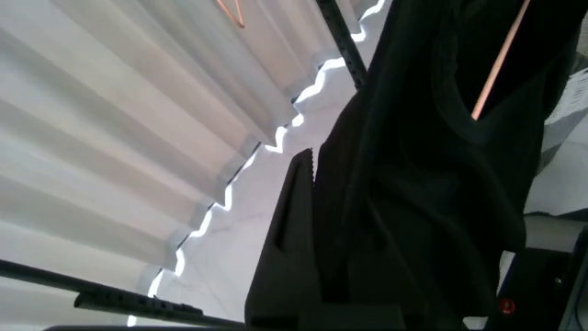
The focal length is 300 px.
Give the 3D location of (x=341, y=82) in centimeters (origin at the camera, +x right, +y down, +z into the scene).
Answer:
(26.9, -45.5, 158.0)

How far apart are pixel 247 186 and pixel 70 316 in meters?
0.911

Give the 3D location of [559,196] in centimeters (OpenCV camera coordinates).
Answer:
(77.6, 8.0, 84.9)

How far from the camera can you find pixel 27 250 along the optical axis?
1027 mm

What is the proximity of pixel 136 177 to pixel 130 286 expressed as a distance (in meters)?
0.549

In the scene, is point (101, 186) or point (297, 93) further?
point (297, 93)

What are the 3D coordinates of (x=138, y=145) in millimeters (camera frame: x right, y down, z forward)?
(-589, -87, 1154)

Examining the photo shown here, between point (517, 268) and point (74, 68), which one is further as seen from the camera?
point (74, 68)

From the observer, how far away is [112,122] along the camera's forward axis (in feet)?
3.459

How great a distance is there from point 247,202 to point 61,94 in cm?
84.6

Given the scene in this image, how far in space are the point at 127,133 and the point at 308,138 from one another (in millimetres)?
791

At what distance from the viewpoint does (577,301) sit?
391mm

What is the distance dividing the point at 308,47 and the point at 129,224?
121.1 cm

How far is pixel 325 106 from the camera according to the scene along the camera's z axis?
60.70 inches

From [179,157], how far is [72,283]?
0.850 metres

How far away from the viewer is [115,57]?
3.196ft

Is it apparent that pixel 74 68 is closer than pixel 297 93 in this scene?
Yes

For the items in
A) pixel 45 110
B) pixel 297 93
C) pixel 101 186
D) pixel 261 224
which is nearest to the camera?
pixel 45 110

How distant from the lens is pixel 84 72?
3.067 ft

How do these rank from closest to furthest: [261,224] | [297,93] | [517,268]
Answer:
[517,268]
[261,224]
[297,93]

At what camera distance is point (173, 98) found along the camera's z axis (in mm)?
1172

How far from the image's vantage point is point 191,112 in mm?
1250

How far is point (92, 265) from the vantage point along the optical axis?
1.210 m
